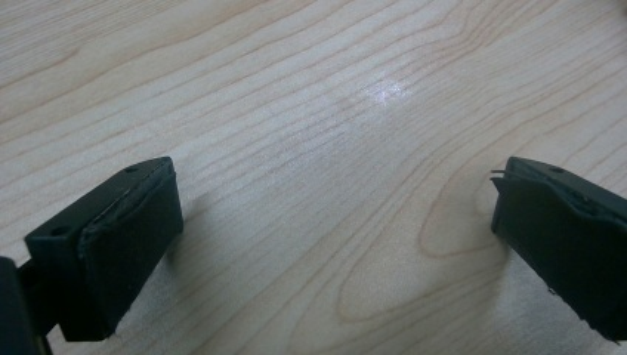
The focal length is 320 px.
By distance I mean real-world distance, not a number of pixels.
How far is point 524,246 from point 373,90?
0.220 ft

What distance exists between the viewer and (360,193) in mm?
100

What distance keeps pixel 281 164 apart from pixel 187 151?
0.032 m

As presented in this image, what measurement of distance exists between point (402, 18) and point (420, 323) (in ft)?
0.364

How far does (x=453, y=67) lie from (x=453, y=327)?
8.9 centimetres

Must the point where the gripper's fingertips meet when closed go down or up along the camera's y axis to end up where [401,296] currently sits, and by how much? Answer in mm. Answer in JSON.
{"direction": "down", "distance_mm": 31}

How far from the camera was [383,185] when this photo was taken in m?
0.101

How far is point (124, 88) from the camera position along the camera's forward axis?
0.114m

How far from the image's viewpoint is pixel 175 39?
123mm

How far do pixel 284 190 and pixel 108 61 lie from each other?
0.277 ft

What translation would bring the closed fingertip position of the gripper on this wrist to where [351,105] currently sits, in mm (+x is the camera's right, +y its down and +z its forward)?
(3, -27, 0)

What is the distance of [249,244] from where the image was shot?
0.094 meters

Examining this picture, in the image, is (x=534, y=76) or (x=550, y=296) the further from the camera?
(x=534, y=76)

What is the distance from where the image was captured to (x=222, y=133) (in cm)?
10.7

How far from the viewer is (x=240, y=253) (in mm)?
93

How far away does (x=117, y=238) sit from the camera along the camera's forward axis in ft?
0.200

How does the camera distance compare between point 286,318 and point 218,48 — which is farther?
point 218,48

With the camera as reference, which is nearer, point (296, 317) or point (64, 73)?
point (296, 317)

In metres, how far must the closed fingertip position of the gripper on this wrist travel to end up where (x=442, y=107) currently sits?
0.044

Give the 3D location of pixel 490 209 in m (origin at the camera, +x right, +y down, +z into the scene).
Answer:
(0.054, 0.010, 0.098)

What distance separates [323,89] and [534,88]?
3.01 inches

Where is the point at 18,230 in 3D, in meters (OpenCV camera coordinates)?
(-0.088, 0.016, 0.095)

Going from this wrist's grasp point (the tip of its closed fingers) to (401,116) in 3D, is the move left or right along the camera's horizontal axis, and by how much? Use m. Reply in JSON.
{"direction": "right", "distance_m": 0.020}

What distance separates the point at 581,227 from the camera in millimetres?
62

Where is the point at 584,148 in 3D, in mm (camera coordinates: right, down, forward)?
(90, -10, 106)
